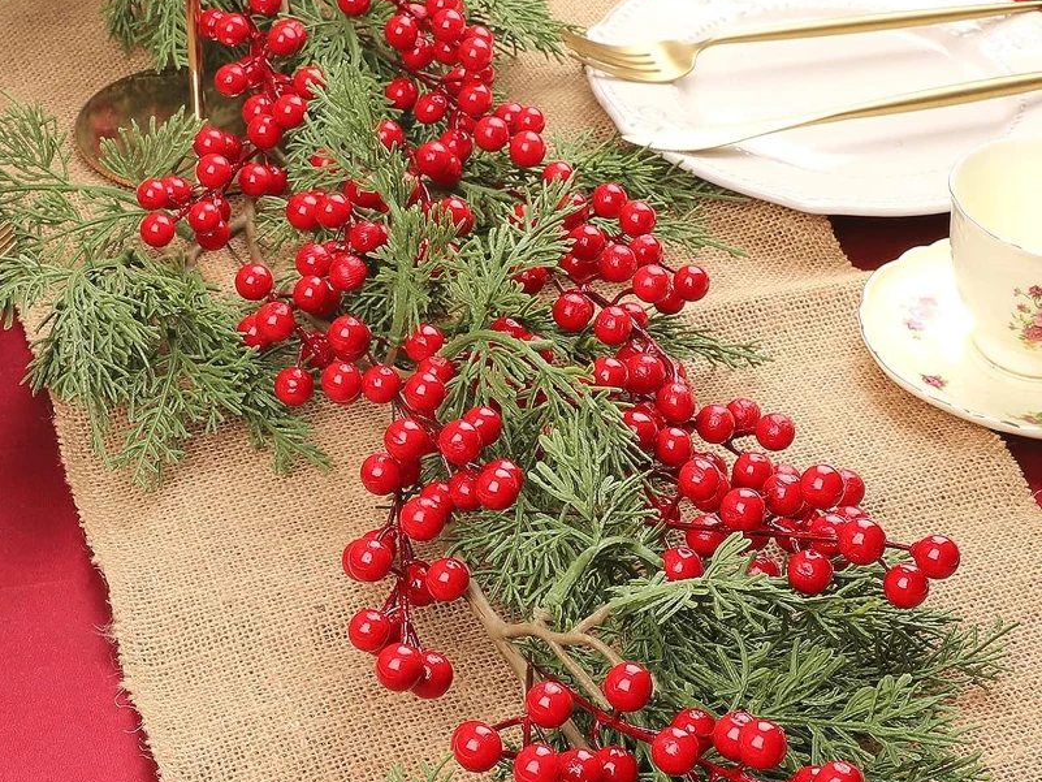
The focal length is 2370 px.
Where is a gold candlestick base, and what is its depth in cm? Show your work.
Pixel: (145, 112)
Endpoints: (76, 130), (236, 100)
Size in pixels = sqrt((236 - 76)**2 + (130 - 100)**2) = 163 px
Physical size ~ 8.7 cm
Distance = focal length * physical size / size in pixels = 2370 * 8.7 / 163 = 126.5 cm
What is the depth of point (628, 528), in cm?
93.5
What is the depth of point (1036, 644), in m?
0.983
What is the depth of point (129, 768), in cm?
94.6
